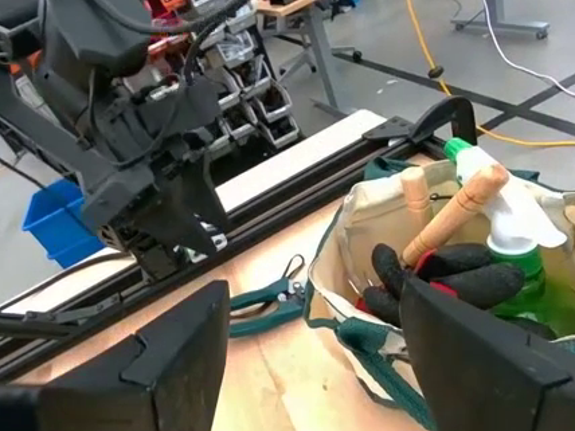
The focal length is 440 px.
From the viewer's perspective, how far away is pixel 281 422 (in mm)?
354

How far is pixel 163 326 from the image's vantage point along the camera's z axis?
0.076 metres

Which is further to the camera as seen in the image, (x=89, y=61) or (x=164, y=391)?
(x=89, y=61)

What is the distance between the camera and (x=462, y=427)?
0.256ft

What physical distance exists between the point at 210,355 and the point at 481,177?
0.200 meters

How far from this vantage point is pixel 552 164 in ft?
5.663

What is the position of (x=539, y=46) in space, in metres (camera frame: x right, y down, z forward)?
(1.412, -0.951, 2.479)

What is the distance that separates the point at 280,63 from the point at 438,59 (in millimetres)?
1218

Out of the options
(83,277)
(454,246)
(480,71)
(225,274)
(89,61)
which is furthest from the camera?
(480,71)

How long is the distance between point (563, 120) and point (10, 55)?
2.150 metres

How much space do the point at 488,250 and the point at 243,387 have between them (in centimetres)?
25.5

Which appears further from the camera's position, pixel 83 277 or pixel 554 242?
pixel 83 277

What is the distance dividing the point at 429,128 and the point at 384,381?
1.332 ft

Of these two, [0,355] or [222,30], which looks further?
[222,30]

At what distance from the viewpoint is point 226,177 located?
7.364 ft

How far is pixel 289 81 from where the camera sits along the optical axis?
130.80 inches

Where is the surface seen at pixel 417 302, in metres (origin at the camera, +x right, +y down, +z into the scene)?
(0.028, 0.019, 0.096)

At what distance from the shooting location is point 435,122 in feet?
1.863

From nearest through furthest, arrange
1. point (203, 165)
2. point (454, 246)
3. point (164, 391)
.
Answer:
1. point (164, 391)
2. point (454, 246)
3. point (203, 165)

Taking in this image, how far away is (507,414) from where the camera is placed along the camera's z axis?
0.066 m

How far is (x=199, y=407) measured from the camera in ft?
0.258

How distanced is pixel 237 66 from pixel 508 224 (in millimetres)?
1974

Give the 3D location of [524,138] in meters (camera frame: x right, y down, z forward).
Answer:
(1.025, -0.331, 1.907)
